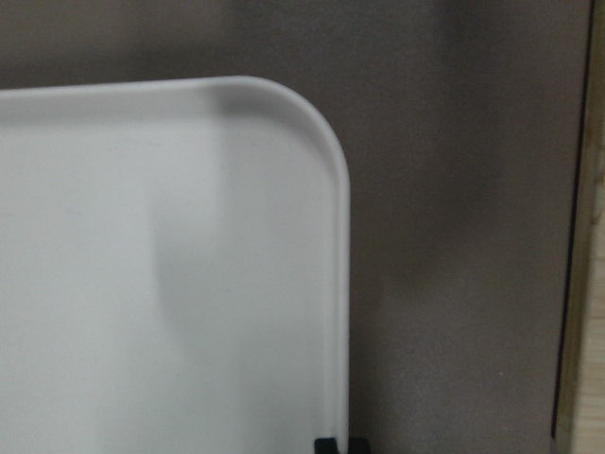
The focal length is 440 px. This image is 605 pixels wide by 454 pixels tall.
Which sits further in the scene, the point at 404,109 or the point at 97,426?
the point at 97,426

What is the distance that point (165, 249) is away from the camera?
188mm

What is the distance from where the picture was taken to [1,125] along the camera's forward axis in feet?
0.614

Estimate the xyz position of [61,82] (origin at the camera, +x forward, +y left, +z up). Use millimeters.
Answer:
(185, 103, 61)

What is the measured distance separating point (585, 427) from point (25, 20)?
0.282 meters

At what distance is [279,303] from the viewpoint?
187 millimetres

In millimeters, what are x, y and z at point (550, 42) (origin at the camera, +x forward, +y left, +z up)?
(166, -94, 70)

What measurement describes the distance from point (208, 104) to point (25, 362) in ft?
0.477

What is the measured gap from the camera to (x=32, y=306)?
0.647 feet

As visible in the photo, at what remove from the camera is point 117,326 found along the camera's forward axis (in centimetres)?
19.4

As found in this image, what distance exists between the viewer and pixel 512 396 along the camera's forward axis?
188 millimetres

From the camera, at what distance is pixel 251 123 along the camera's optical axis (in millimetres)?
180

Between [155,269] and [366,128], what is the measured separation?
10.8 cm

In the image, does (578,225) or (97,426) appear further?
(97,426)

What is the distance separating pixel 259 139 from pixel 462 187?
0.279ft

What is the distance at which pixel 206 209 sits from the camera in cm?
18.5

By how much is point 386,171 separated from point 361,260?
0.127ft

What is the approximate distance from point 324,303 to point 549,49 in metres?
0.133

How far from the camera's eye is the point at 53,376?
200mm

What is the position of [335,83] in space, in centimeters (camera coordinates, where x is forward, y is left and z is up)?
(17.5, -1.3, 5.7)
